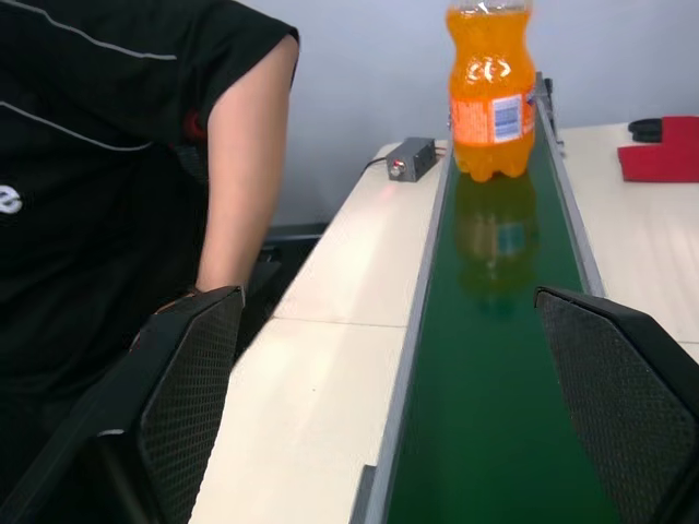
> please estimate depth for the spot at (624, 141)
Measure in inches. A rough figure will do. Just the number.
20
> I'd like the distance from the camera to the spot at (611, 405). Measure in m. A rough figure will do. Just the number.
0.07
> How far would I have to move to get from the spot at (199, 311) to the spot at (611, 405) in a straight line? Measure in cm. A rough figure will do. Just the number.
7
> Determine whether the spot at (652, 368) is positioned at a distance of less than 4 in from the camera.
yes
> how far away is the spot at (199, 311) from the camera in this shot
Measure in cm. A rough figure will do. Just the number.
8
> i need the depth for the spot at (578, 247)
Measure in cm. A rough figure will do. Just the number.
25
